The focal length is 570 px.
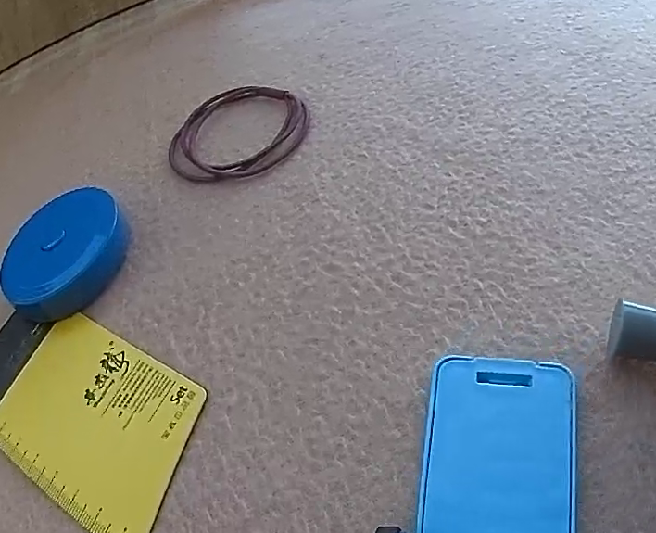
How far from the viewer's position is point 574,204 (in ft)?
0.56

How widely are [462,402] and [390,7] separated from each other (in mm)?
211

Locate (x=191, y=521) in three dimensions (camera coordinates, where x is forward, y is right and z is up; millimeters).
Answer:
(130, -37, -60)

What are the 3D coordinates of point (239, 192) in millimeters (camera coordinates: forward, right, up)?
(196, -31, 26)

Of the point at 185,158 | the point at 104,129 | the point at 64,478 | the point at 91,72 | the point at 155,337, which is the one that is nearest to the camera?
the point at 64,478

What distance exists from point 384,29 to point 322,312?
156 mm

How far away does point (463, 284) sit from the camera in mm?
157

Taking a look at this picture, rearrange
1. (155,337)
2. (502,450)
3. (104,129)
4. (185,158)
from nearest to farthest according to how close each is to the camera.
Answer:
1. (502,450)
2. (155,337)
3. (185,158)
4. (104,129)

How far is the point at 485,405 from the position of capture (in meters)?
0.13

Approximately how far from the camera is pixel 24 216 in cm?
21.8

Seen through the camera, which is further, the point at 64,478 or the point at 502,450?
the point at 64,478

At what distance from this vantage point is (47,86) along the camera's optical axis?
0.944 ft

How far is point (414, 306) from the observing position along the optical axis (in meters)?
0.15

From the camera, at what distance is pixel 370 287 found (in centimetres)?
16.2

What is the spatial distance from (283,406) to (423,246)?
6.2 centimetres

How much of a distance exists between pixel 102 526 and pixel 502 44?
0.23m

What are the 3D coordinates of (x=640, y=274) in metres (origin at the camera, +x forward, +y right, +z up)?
(0.150, 0.091, 0.000)

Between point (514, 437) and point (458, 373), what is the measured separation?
0.02m

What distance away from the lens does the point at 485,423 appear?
126mm

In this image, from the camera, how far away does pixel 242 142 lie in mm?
213

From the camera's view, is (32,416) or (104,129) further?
(104,129)

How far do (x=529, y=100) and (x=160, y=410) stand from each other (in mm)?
168

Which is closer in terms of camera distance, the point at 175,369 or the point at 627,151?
the point at 175,369
